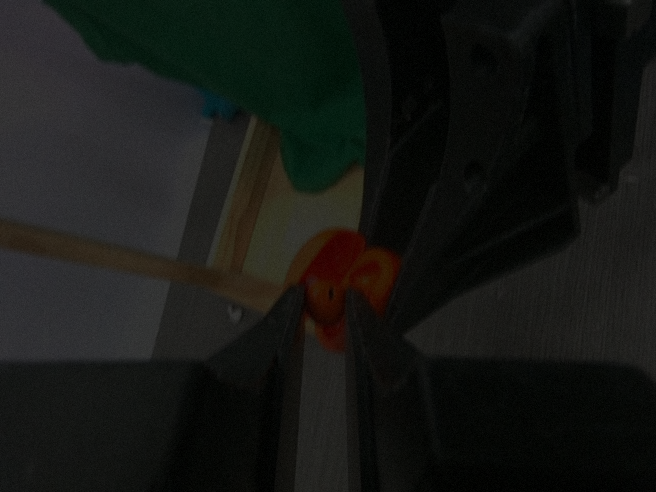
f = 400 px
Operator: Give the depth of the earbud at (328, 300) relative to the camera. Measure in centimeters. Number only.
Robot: 13.7
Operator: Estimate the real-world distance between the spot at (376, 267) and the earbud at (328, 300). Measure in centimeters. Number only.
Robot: 3.2
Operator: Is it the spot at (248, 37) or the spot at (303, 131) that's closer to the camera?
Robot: spot at (248, 37)
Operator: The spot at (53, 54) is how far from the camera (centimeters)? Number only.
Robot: 55.2
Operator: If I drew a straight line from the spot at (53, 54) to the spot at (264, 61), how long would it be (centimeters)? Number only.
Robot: 35.3
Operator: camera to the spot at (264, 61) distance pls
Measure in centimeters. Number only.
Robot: 41.0
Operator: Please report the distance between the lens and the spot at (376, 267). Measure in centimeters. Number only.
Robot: 16.0
